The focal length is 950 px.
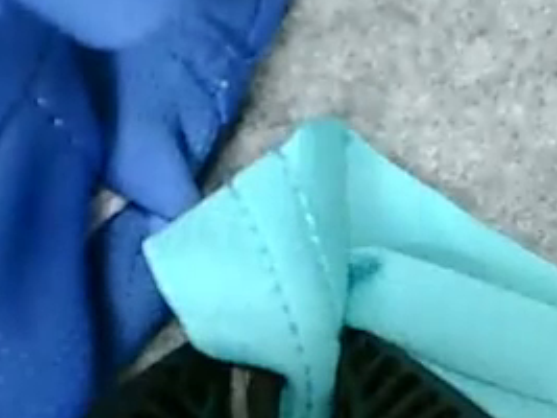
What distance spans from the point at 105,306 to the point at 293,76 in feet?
0.130

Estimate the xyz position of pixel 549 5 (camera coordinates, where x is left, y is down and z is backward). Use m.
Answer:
(-0.037, -0.028, -0.128)

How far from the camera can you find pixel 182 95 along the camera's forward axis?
0.390 ft

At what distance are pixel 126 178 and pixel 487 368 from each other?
0.181 feet

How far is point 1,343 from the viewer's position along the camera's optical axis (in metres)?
0.108

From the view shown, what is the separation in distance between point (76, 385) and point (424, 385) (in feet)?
0.137

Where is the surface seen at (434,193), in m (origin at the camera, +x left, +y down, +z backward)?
(-0.022, -0.002, -0.130)

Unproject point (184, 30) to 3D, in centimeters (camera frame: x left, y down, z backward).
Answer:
(1.1, -2.2, -11.7)

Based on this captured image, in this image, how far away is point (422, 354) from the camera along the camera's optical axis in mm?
129

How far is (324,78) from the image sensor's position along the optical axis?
12.9cm

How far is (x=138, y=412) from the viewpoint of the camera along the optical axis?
0.108m

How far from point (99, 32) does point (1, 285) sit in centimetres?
3.3

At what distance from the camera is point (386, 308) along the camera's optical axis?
0.127 m

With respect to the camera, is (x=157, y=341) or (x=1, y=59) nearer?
(x=1, y=59)

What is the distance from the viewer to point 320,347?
12.0 centimetres

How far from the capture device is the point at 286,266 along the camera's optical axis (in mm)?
118

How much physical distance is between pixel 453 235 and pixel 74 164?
5.1cm

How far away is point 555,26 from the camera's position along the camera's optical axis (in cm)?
12.9

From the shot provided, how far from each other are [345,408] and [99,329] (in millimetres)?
34
